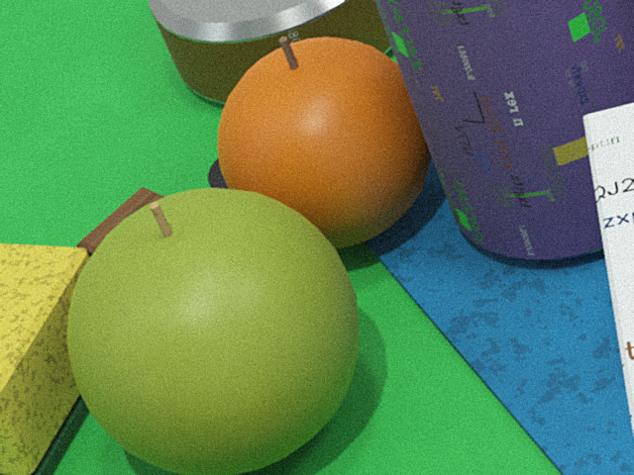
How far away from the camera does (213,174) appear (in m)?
0.72

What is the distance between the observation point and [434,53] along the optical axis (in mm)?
596

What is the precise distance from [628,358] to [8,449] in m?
0.33

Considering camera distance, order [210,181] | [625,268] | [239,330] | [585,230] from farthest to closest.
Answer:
[210,181], [585,230], [239,330], [625,268]

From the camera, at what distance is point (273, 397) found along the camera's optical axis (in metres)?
0.58

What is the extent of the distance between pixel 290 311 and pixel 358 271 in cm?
9.0

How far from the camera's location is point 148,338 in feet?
1.90

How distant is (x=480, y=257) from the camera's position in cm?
65.3

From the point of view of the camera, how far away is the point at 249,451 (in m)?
0.59

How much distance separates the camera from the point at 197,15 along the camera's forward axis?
2.395 feet

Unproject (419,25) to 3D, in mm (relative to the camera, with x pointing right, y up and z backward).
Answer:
(26, 54, -591)

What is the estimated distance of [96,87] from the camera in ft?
2.56

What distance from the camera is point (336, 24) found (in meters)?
0.72

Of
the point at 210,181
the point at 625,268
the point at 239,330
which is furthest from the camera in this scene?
the point at 210,181

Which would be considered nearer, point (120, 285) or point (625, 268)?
point (625, 268)

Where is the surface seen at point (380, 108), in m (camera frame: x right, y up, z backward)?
(0.018, 0.036, -0.641)

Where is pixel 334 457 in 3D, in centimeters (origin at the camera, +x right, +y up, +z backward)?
(0.5, -5.9, -61.6)

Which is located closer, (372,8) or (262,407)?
(262,407)

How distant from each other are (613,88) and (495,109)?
3.2cm

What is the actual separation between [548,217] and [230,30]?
14.5 centimetres

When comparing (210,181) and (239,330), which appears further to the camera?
(210,181)

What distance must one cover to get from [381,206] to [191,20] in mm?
117

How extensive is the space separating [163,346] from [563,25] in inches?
5.10
